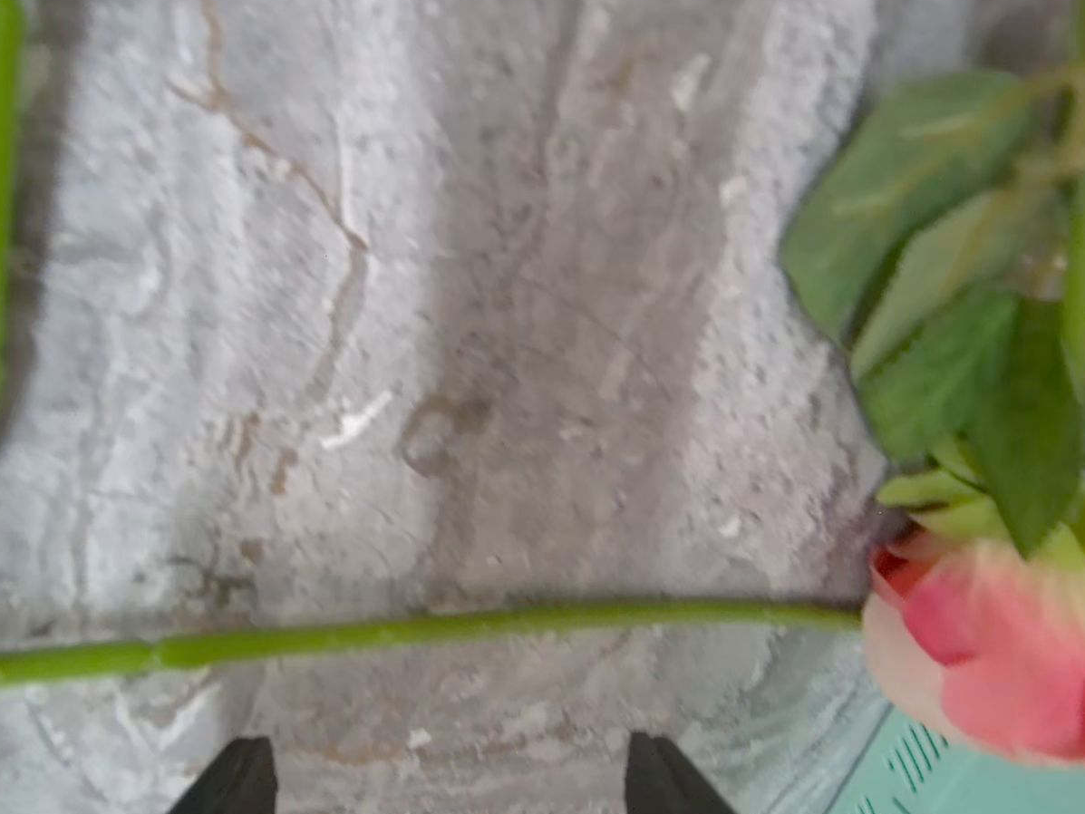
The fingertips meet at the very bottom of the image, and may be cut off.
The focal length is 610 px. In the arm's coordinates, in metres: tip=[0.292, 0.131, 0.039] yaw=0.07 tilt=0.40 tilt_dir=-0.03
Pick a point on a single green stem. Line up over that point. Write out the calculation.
Single green stem: at (278, 644)
Spot straight below the gripper: (399, 624)
Gap right in the picture ≈ -0.023 m
Gap up in the picture ≈ 0.004 m
Picture right, in the arm's axes = (cos(yaw), sin(yaw)) = (cos(0.07), sin(0.07)) = (0.998, 0.070)
Picture up, in the arm's axes = (-sin(yaw), cos(yaw)) = (-0.070, 0.998)
Move = gap right × picture right + gap up × picture up = -0.023 × (0.998, 0.070) + 0.004 × (-0.070, 0.998) = (-0.023, 0.002) m
New position = tip + move = (0.292, 0.131) + (-0.023, 0.002) = (0.269, 0.133) m
Distance to move = √((-0.023)² + 0.002²) = 0.023 m
Already lined up (within 0.02 m)? 0.023 ≥ 0.02, so no
